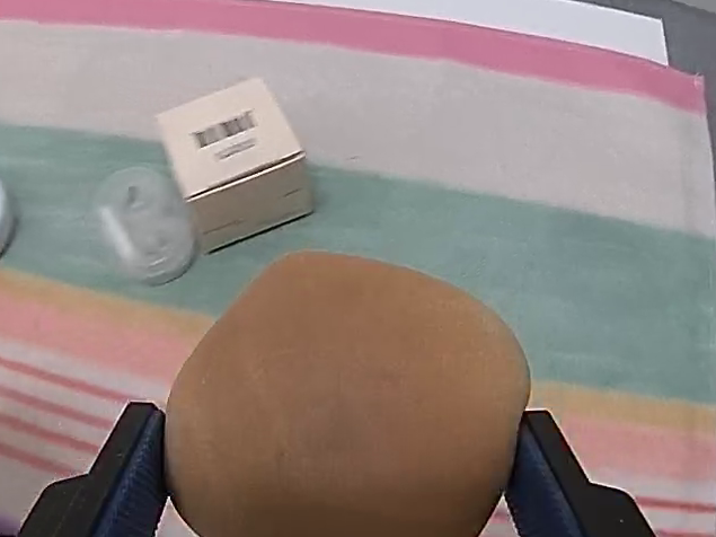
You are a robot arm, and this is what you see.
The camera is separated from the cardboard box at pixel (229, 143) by 281 millimetres.
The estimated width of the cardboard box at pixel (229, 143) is 51 millimetres.
